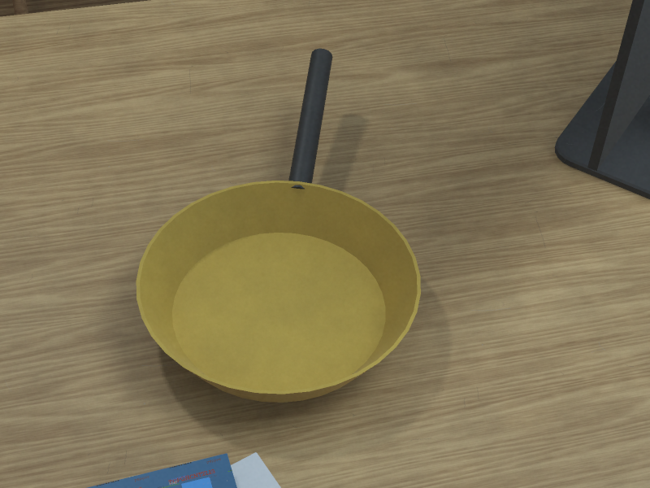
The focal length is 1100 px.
the pan at (280, 279) distance from lens - 39in
point (77, 117) distance from viewpoint - 45in
real distance point (340, 139) to the pan at (280, 279) - 8in
point (242, 326) depth from viewpoint - 37in
depth reading for point (65, 359) - 36in
